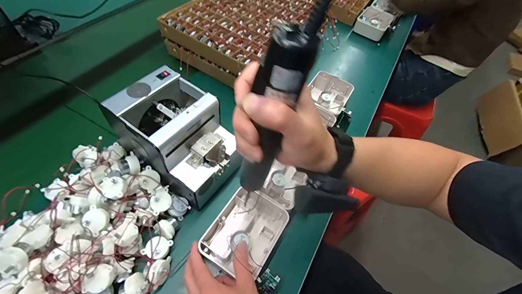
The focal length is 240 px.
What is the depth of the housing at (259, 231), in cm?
39.7
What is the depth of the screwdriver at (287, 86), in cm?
24.2
